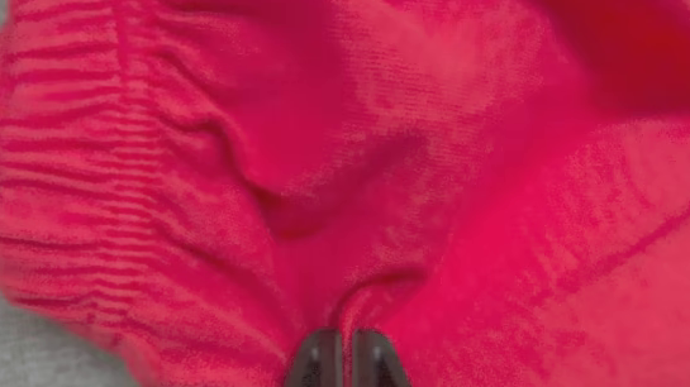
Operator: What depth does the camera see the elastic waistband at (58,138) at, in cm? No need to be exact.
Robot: 10 cm
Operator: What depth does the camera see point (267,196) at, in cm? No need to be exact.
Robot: 10 cm
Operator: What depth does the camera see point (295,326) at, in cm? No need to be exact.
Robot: 10 cm
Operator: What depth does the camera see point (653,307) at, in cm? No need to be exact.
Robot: 11 cm
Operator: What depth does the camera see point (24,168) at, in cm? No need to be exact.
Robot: 9 cm
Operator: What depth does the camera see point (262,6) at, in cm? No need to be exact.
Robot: 11 cm
